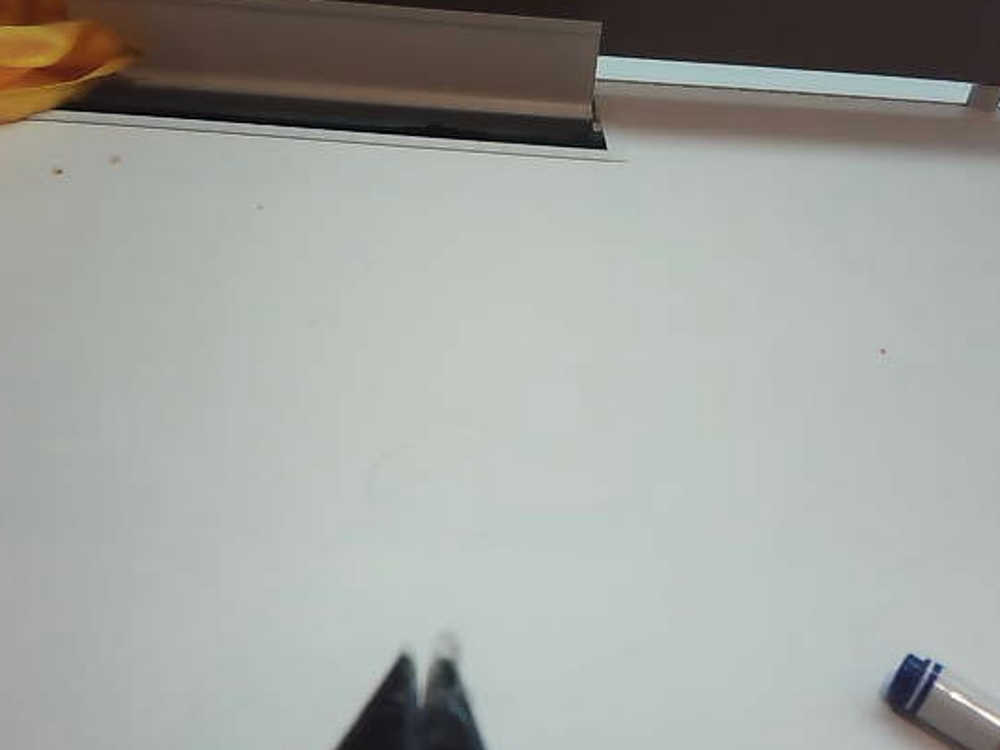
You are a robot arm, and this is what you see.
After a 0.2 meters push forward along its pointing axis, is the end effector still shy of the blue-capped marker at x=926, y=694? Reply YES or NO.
NO
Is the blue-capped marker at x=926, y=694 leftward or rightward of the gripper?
right
